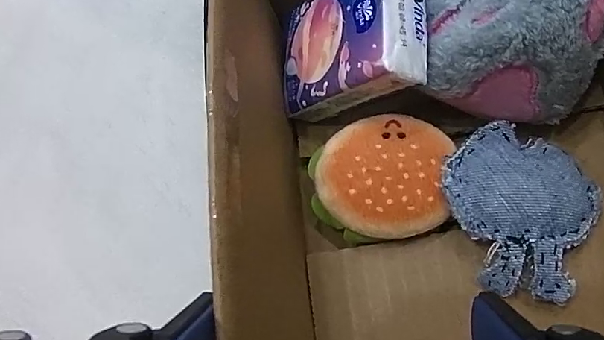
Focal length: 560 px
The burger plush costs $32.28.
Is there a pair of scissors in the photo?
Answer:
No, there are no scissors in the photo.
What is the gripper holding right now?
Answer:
Nothing.
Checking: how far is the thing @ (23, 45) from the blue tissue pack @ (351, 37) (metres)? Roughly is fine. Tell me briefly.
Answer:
Around 0.27 meters, point to point.
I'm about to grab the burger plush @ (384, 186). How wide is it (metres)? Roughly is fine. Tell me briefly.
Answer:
About 0.05 meters across.
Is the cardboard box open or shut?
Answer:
The cardboard box is open.
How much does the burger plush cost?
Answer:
The burger plush costs $32.28.
